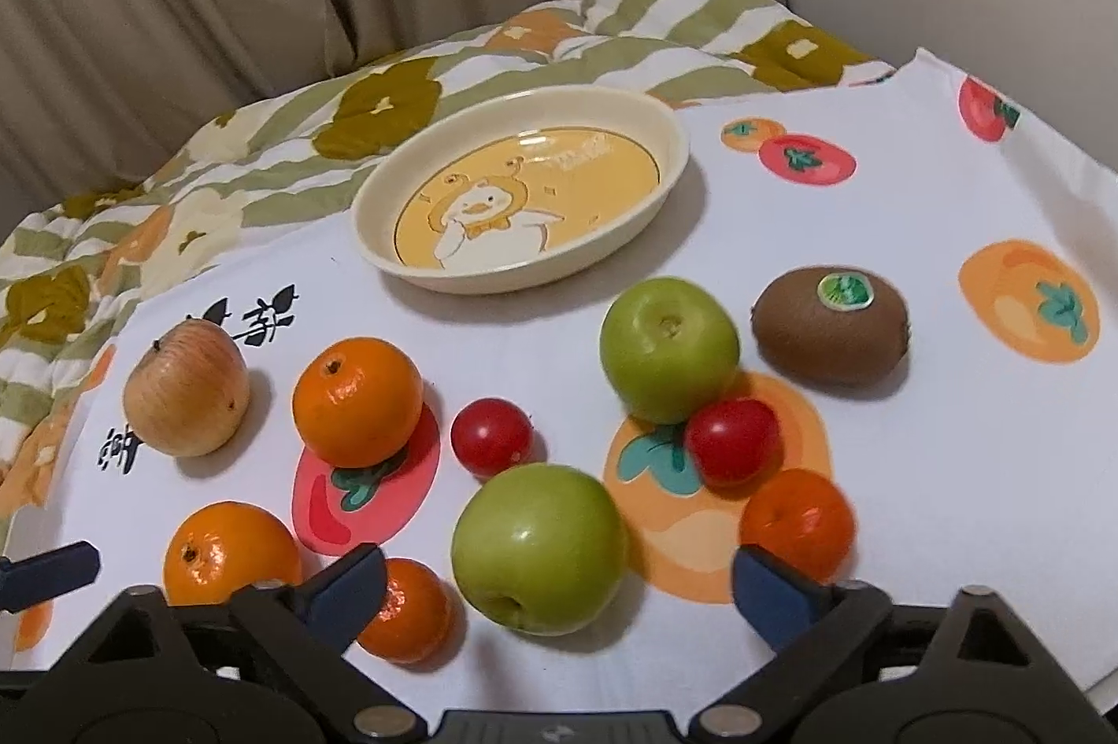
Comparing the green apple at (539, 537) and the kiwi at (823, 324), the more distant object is the kiwi.
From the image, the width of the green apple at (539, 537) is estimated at 5 centimeters.
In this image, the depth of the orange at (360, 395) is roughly 23 centimeters.
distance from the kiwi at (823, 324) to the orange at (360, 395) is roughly 18 centimeters
